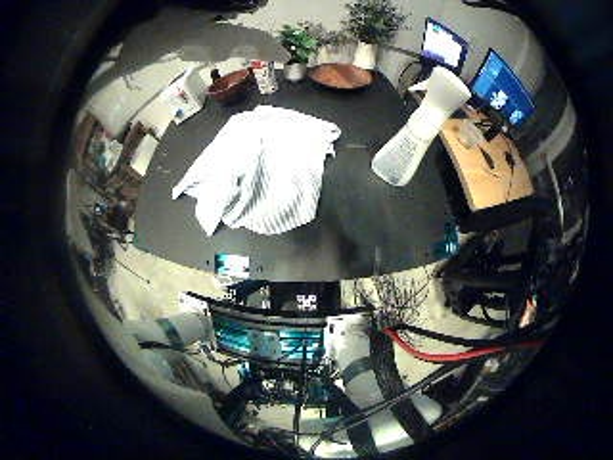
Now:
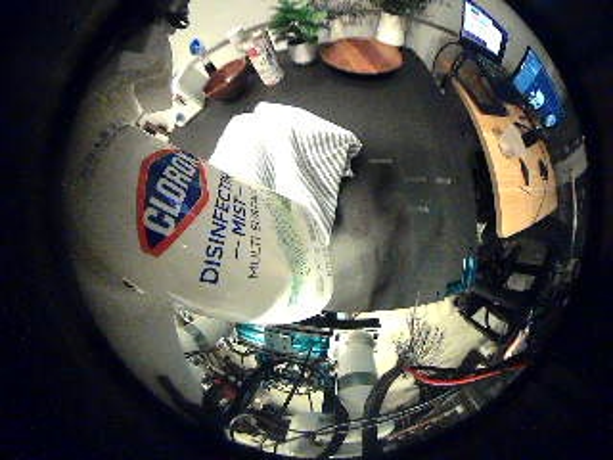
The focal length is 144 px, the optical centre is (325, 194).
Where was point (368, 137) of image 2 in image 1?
[347, 134]
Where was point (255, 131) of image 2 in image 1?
[253, 125]
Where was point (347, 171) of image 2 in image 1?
[329, 150]
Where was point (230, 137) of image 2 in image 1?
[229, 129]
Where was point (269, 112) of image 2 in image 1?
[267, 109]
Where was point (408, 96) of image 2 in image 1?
[378, 107]
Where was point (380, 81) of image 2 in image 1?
[356, 95]
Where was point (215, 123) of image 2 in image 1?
[214, 121]
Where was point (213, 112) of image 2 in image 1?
[213, 112]
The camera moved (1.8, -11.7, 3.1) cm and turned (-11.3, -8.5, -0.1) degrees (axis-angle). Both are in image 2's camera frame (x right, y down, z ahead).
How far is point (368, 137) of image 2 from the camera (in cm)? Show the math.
Same point in image 1: (347, 134)
Lens distortion: small
With the camera's turn undone = (347, 134) rotated by (11.3, 8.5, 0.1) degrees = (374, 94)
Parallax in y = 94 - 137 = -43 px
Pixels from centre = 94 - 194 = -100 px
Depth = (focal length · move down - pixels from centre · move ahead) / parallax = (144 · (-11.7) - (-100) · 3.1) / (-43) = (-1684.8 - (-310)) / (-43) = -1374.8 / (-43) = 32.0 cm
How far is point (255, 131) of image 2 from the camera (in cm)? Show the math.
Same point in image 1: (253, 125)
Lens distortion: too large to triangulate
Depth ≈ 29.2 cm
